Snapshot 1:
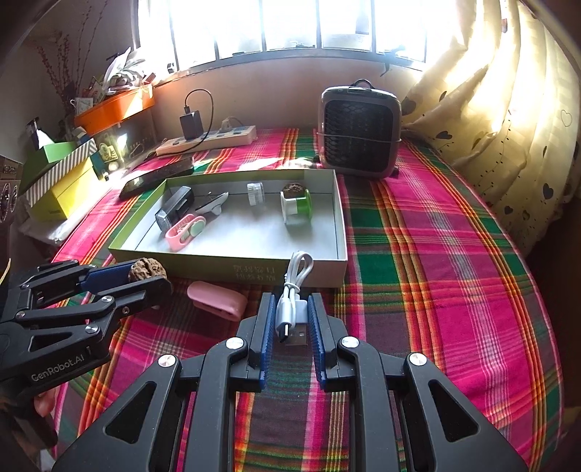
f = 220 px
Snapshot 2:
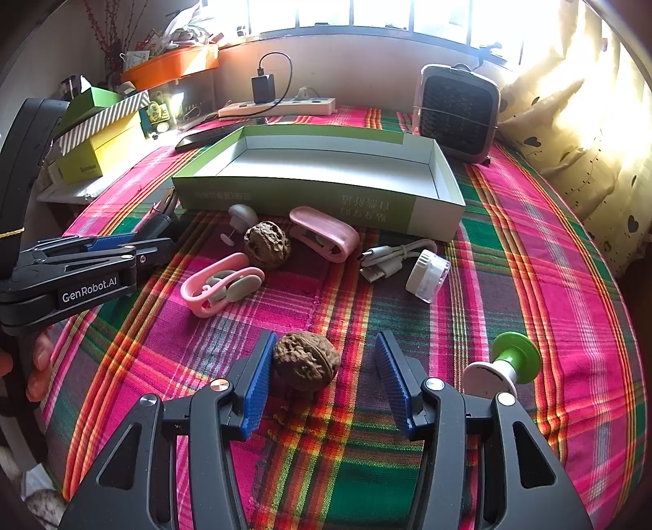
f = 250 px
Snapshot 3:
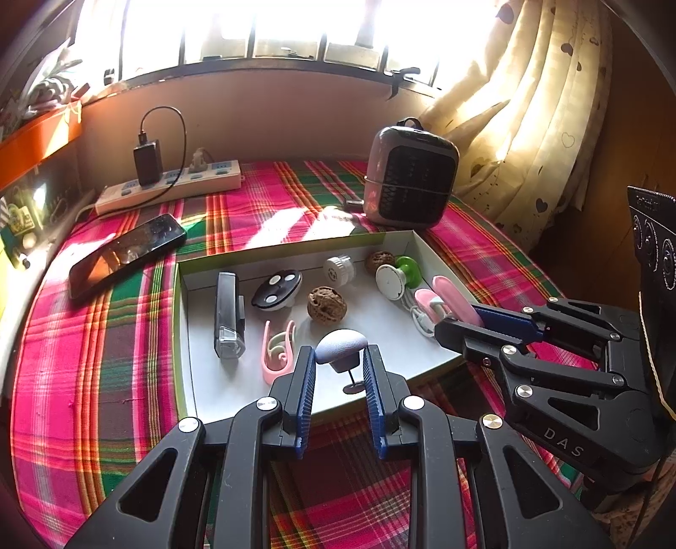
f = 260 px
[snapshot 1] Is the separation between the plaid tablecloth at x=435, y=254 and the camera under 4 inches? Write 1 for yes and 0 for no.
0
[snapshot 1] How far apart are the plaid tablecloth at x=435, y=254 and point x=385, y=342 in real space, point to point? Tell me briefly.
Best guess: 4.6 inches.
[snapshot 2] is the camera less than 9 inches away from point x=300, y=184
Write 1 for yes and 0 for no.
1
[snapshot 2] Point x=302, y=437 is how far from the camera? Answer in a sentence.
That's 3.8 inches.
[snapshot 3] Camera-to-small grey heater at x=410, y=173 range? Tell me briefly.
Looks like 11.2 inches.
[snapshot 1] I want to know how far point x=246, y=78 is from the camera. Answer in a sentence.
That's 18.4 inches.
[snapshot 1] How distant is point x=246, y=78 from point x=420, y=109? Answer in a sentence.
It comes to 17.5 inches.
